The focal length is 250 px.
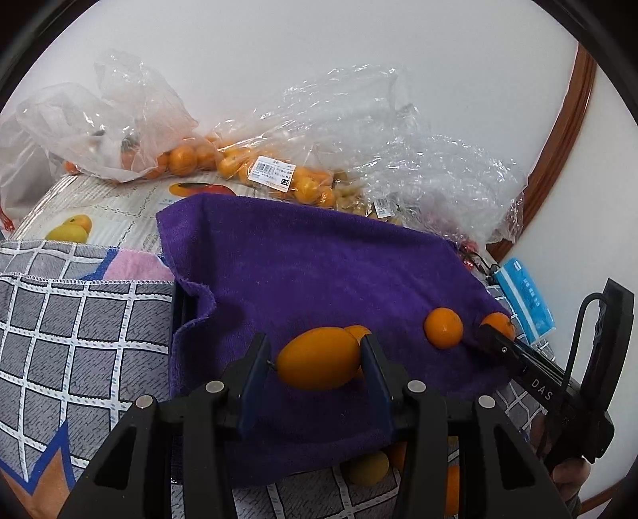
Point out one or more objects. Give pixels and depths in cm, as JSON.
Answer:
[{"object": "round fruit", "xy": [444, 328], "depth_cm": 19.9}, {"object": "oval kumquat", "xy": [319, 357], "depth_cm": 10.4}, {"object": "purple towel", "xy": [303, 264], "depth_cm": 22.4}]

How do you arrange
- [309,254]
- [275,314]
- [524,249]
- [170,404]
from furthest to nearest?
[524,249] > [309,254] > [275,314] > [170,404]

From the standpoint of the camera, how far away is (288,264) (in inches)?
8.51

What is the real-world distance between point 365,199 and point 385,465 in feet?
0.99

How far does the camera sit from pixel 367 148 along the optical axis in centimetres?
31.4

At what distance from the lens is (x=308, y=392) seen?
0.14 meters

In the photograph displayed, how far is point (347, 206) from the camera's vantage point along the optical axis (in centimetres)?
31.4

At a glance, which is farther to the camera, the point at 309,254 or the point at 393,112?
the point at 393,112

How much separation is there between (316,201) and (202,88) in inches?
10.01

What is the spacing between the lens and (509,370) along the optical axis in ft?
0.46

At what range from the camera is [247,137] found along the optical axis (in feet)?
0.93

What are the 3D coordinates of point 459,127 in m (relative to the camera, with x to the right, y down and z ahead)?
(0.283, -0.297, 0.354)

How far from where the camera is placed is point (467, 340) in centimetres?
23.0

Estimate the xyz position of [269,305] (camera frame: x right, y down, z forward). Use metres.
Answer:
(-0.034, 0.021, 0.179)

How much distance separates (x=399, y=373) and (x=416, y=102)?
1.441 ft

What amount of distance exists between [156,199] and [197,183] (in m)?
0.06

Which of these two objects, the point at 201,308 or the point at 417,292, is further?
the point at 417,292

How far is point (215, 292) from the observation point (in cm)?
16.7
